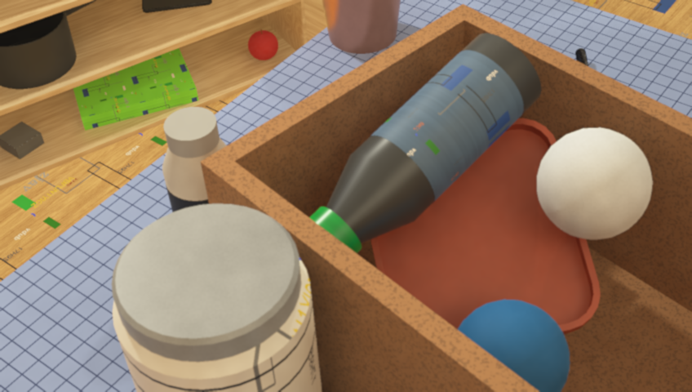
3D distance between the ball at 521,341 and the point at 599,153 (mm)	100
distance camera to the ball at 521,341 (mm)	428
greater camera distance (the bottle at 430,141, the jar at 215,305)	bottle
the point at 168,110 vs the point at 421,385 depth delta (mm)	1503
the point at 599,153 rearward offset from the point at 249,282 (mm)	59
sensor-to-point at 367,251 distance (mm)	589
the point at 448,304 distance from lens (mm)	498
